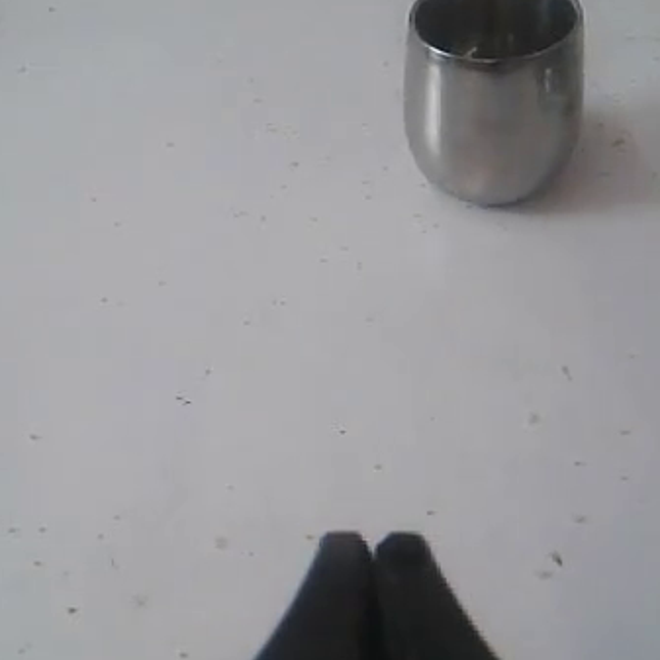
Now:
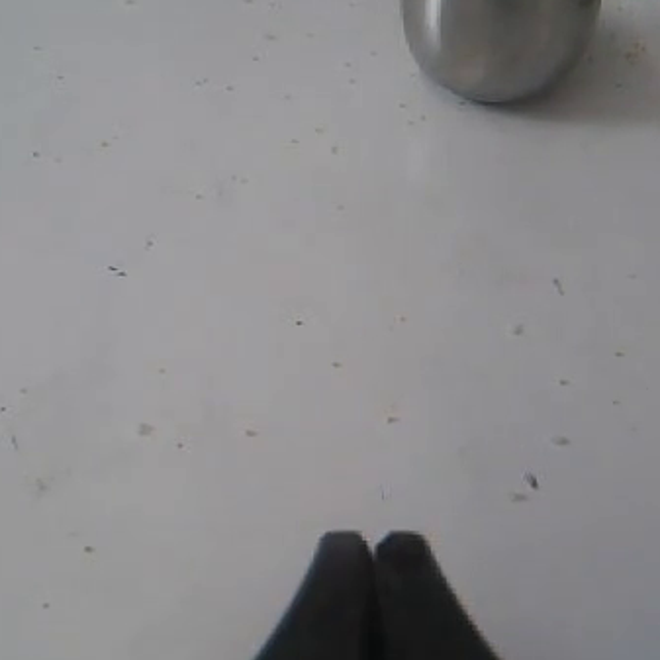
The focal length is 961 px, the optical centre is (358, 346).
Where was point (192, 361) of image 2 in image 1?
[254, 476]
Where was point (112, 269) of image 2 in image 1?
[178, 399]
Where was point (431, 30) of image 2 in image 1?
[434, 152]
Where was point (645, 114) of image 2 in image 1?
[634, 199]
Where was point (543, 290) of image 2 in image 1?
[553, 379]
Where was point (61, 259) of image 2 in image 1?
[134, 395]
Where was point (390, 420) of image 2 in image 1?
[428, 513]
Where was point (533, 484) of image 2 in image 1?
[558, 562]
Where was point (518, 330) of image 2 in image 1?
[533, 418]
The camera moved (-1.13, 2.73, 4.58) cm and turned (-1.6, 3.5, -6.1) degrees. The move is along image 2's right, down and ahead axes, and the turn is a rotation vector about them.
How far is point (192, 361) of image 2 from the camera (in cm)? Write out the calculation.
In image 1: (254, 476)
Lens distortion: small
Without the rotation = (254, 476) rotated by (1.6, -3.5, 6.1) degrees = (183, 435)
Parallax in y = 435 − 361 = 74 px
Pixels from centre = 435 − 346 = 89 px
Depth = (focal length × move down − pixels from centre × move ahead) ÷ parallax = (961 × 2.73 − 89 × 4.58) ÷ 74 = (2623.53 − 407.62) ÷ 74 = 2215.91 ÷ 74 = 29.9 cm
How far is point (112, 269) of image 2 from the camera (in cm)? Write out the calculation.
In image 1: (178, 399)
Lens distortion: small
Without the rotation = (178, 399) rotated by (1.6, -3.5, 6.1) degrees = (113, 350)
Parallax in y = 350 − 269 = 81 px
Pixels from centre = 350 − 346 = 4 px
Depth = (focal length × move down − pixels from centre × move ahead) ÷ parallax = (961 × 2.73 − 4 × 4.58) ÷ 81 = (2623.53 − 18.32) ÷ 81 = 2605.21 ÷ 81 = 32.2 cm
